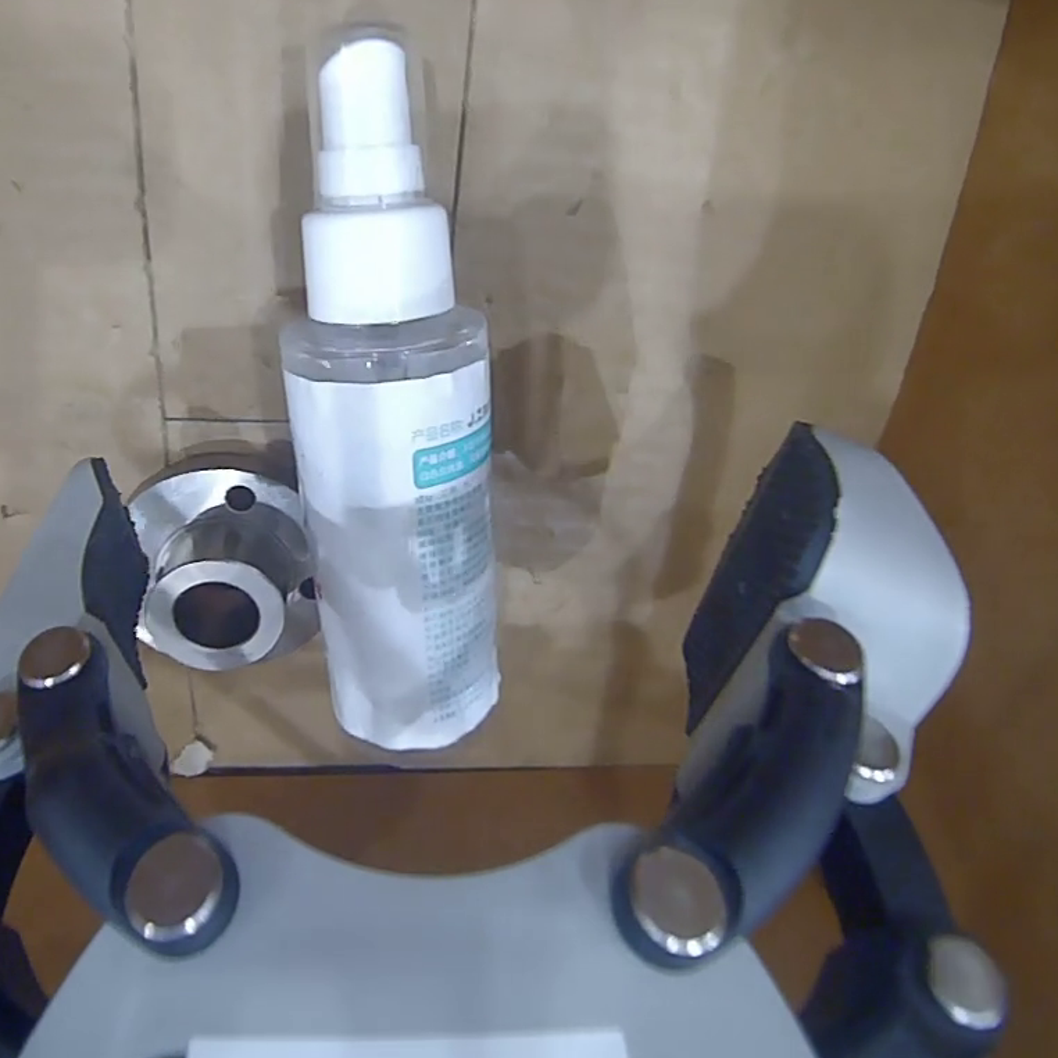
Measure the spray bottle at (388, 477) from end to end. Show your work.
Physical span ≈ 13.5 cm
Opposite edges: (374, 29), (397, 749)
Span in pixels = √((397 - 374)² + (749 - 29)²) = 720 px
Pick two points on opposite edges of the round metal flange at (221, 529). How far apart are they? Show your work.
Physical span ≈ 4.9 cm
Opposite edges: (216, 454), (231, 668)
Span in pixels = √((231 - 216)² + (668 - 454)²) = 215 px
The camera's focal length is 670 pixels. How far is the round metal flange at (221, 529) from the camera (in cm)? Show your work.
Depth = focal length × physical span / span in pixels = 670 × 4.9 / 215 = 15.3 cm
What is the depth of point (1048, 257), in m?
0.12
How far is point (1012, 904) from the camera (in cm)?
12.0
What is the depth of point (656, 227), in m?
0.14
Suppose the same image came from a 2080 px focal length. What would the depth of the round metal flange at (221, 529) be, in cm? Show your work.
Depth = focal length × physical span / span in pixels = 2080 × 4.9 / 215 = 47.4 cm
